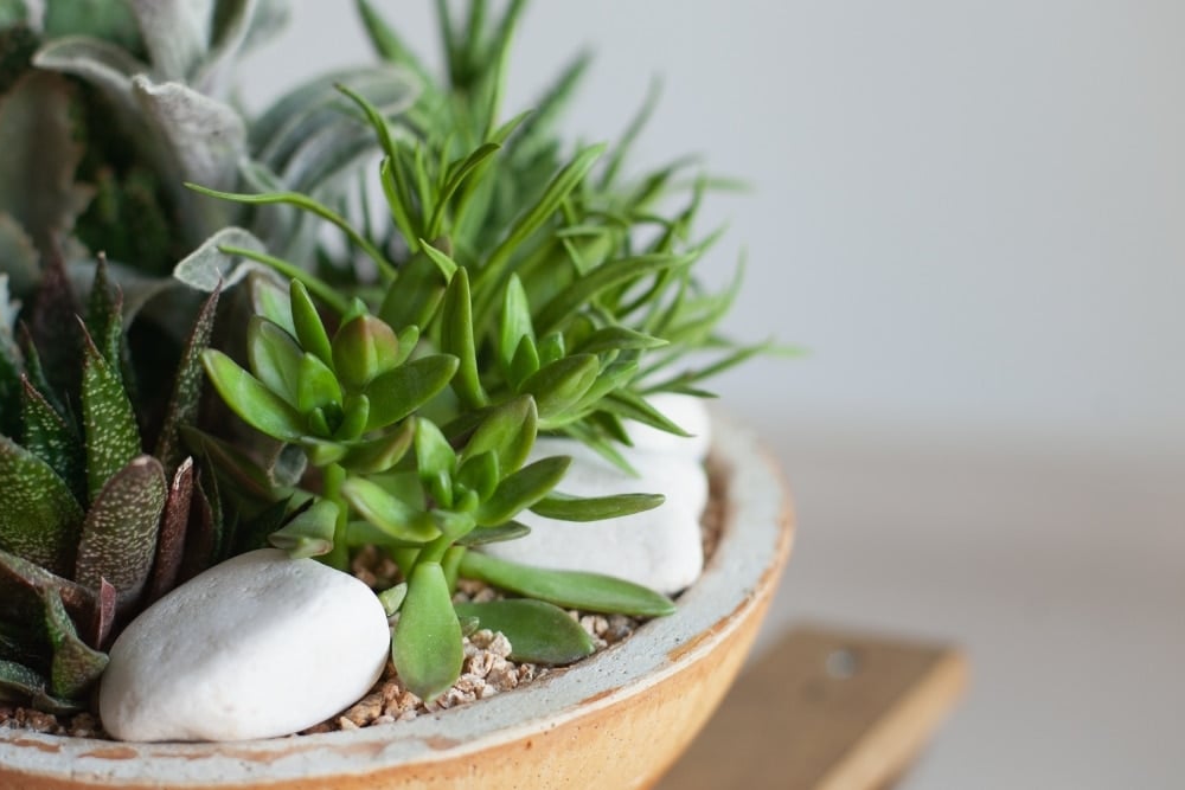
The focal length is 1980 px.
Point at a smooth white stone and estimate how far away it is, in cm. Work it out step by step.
Location: (247, 654)
Edge pixels: (98, 697), (383, 614)
Apparent size = √((383 − 98)² + (697 − 614)²) = 297 px
Physical size ≈ 5.1 cm
Distance from the camera = focal length × physical size ÷ apparent size = 1980 × 5.1 ÷ 297 = 34.0 cm
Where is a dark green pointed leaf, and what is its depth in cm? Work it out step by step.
Location: (568, 585)
Edge pixels: (460, 566), (673, 609)
Apparent size = √((673 − 460)² + (609 − 566)²) = 217 px
Physical size ≈ 4.2 cm
Distance from the camera = focal length × physical size ÷ apparent size = 1980 × 4.2 ÷ 217 = 38.3 cm
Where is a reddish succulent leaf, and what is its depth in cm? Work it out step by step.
Location: (123, 531)
Edge pixels: (119, 607), (145, 455)
Apparent size = √((145 − 119)² + (607 − 455)²) = 154 px
Physical size ≈ 2.7 cm
Distance from the camera = focal length × physical size ÷ apparent size = 1980 × 2.7 ÷ 154 = 34.7 cm
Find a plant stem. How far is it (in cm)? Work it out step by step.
Location: (341, 518)
Edge pixels: (334, 463), (340, 570)
Apparent size = √((340 − 334)² + (570 − 463)²) = 107 px
Physical size ≈ 2.0 cm
Distance from the camera = focal length × physical size ÷ apparent size = 1980 × 2.0 ÷ 107 = 37.0 cm
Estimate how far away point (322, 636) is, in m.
0.344
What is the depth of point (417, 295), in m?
0.379
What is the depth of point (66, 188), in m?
0.436
